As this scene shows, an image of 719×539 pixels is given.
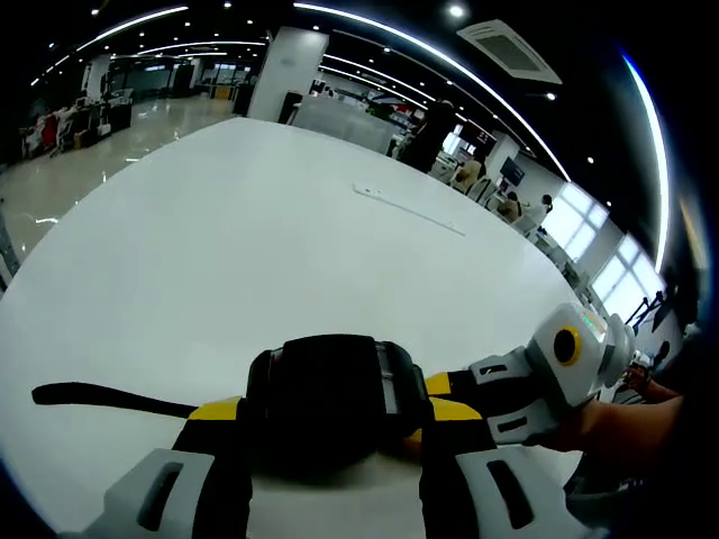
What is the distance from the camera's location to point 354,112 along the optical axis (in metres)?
0.906

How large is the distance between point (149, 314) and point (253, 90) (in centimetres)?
543.2

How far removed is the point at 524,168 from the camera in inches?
183.27

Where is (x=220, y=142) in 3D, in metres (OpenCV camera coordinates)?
(-0.282, -0.318, 0.405)

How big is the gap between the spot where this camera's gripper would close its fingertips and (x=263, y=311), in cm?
10.1

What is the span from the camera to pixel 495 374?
0.155 m

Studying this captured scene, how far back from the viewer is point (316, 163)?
453 millimetres

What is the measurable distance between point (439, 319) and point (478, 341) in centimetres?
5.9

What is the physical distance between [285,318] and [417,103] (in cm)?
658.6

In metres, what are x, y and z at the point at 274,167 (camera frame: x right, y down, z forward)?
(-0.129, -0.208, 0.373)

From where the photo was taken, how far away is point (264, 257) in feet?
0.716

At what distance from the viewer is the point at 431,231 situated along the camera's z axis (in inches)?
16.00

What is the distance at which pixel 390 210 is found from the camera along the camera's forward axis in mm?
402

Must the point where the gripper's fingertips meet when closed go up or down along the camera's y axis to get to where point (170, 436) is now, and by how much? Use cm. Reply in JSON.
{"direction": "down", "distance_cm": 3.2}

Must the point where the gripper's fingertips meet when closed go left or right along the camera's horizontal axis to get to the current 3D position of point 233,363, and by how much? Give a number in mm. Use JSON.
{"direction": "left", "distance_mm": 81}

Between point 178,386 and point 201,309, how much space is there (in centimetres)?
6.4

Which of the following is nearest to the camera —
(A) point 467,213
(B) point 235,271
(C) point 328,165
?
(B) point 235,271

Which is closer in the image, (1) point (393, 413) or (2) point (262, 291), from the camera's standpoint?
(1) point (393, 413)

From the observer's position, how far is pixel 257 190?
0.302 meters

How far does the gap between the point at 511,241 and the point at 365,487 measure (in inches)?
32.55

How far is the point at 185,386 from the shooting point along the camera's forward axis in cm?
11.6

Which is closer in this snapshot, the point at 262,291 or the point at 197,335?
the point at 197,335

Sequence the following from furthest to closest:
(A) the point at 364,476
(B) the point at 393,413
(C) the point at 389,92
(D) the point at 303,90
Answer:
(C) the point at 389,92 → (D) the point at 303,90 → (A) the point at 364,476 → (B) the point at 393,413

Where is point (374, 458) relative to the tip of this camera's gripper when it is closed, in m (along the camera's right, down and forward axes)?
(0.015, 0.058, 0.012)

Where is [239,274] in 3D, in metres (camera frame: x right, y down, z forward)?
(-0.094, -0.009, 0.194)

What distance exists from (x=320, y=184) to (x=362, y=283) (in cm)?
22.5

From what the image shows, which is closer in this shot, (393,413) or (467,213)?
(393,413)
